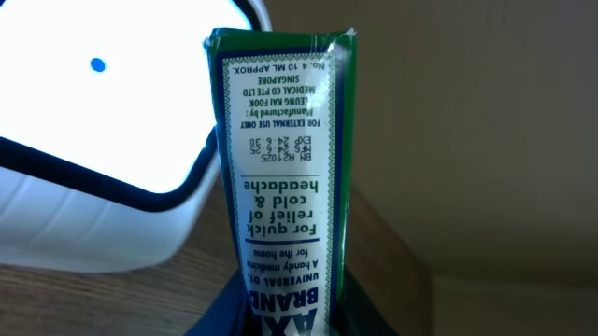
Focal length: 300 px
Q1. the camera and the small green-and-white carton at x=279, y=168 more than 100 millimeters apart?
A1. no

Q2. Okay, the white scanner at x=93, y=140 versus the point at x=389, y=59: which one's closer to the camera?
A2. the white scanner at x=93, y=140

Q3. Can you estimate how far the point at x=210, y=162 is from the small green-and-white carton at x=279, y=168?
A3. 65 millimeters

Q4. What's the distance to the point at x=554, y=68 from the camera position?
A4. 188 millimeters

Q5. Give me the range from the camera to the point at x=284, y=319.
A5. 67 millimeters

